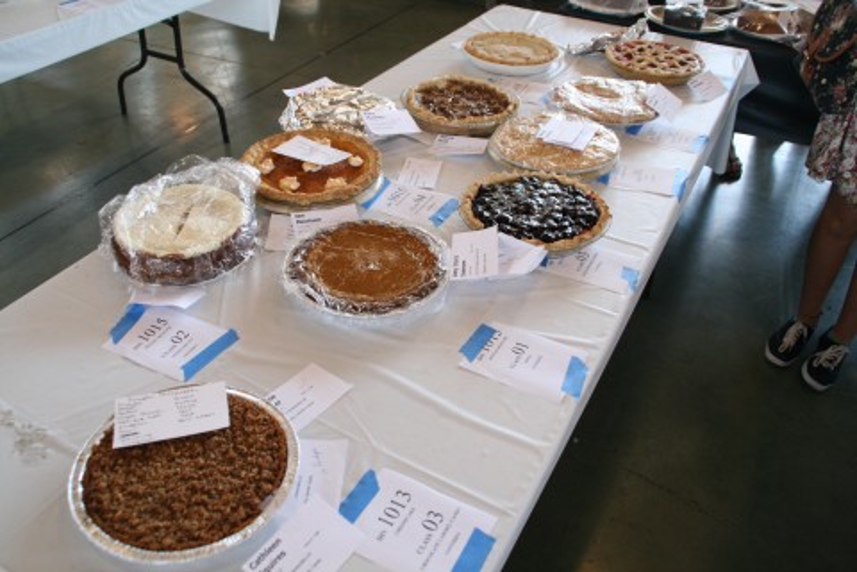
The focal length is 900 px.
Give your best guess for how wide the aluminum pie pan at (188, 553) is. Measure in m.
Approximately 0.229 m
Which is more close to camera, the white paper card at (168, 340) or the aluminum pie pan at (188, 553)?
The aluminum pie pan
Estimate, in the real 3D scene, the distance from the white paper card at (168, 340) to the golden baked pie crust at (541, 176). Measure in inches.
Approximately 25.2 in
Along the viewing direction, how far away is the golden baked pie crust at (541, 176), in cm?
Approximately 145.2 cm
